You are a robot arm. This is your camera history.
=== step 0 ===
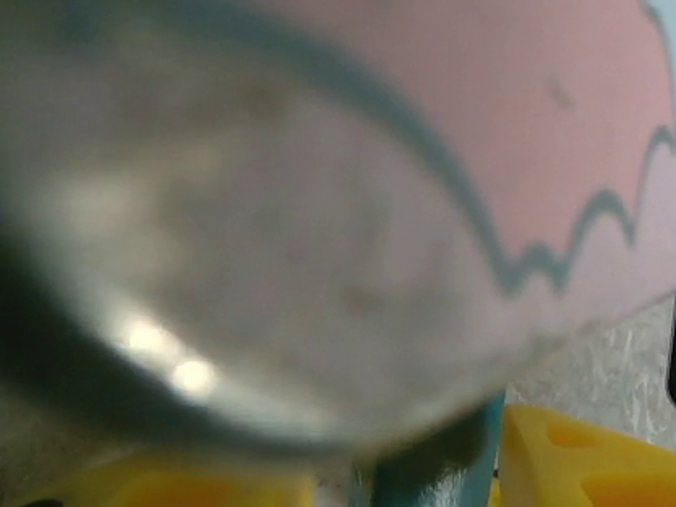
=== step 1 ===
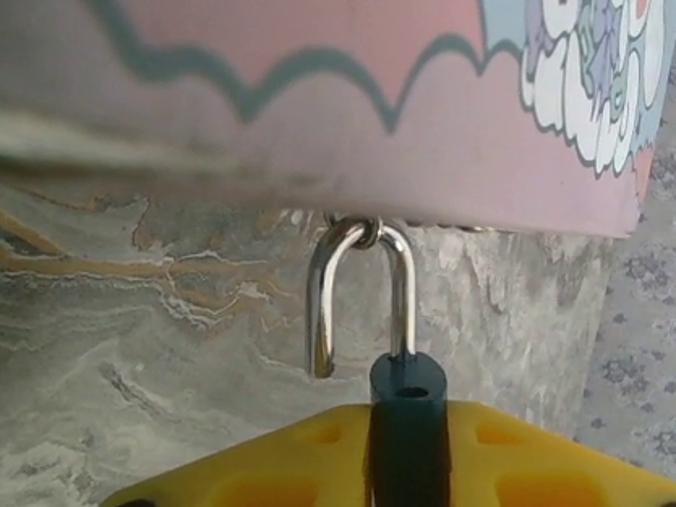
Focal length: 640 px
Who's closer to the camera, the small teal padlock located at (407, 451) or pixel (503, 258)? The small teal padlock located at (407, 451)
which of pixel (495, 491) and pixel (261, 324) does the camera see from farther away Pixel (261, 324)
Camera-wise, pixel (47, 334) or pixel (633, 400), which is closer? Pixel (47, 334)
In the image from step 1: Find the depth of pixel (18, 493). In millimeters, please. 111 mm
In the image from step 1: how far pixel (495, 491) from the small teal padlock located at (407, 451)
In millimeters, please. 18 mm
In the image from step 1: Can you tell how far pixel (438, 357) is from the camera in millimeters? 262 mm
